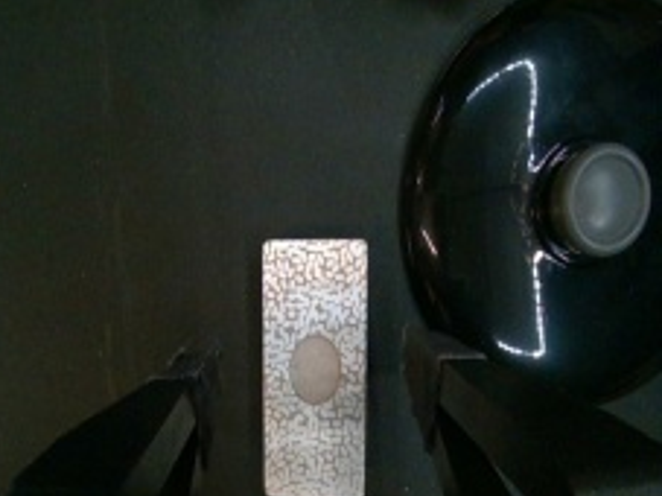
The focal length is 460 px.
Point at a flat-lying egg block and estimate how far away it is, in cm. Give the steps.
Position in the image: (316, 372)
Opposite edges: (266, 370), (363, 370)
Size in the image = 363 - 266 = 97 px
Real size ≈ 3.5 cm
Distance = focal length * real size / size in the image = 460 * 3.5 / 97 = 16.6 cm
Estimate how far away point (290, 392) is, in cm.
16.9
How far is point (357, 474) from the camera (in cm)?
16.9
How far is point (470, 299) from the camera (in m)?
0.174
